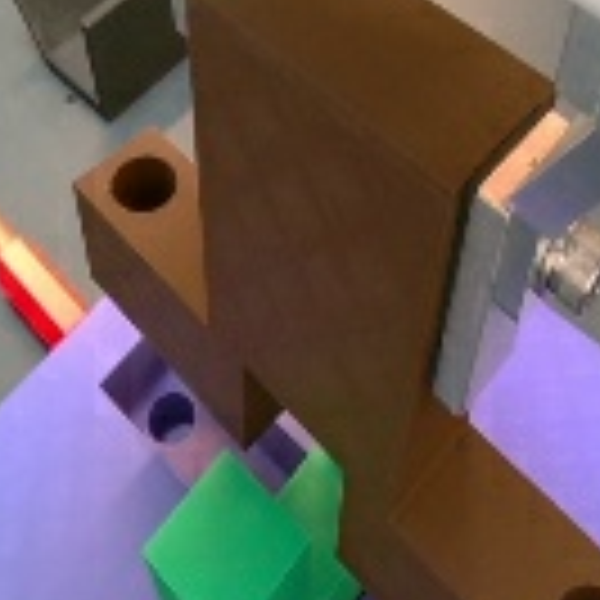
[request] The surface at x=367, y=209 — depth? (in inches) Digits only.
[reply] 4.8
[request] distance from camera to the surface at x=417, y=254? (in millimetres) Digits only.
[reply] 117
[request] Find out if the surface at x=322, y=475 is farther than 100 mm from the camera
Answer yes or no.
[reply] Yes.
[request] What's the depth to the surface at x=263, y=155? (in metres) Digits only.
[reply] 0.138
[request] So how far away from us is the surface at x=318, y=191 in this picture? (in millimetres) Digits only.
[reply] 131
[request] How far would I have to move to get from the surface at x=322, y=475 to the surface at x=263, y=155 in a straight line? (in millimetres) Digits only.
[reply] 113
